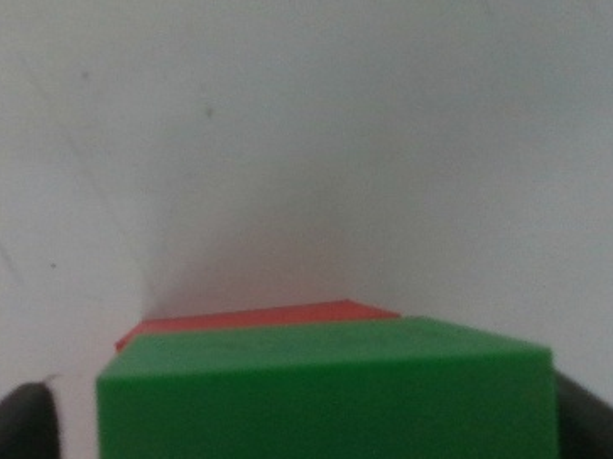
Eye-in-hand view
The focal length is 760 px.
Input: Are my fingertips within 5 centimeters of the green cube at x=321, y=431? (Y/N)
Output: Y.
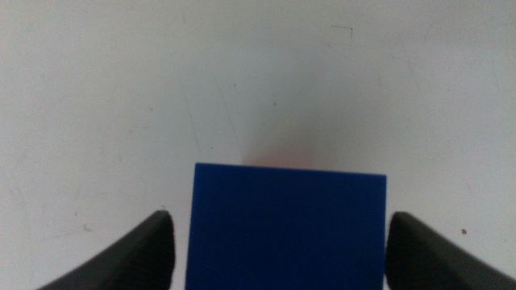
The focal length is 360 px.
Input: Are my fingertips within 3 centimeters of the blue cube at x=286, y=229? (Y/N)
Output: Y.
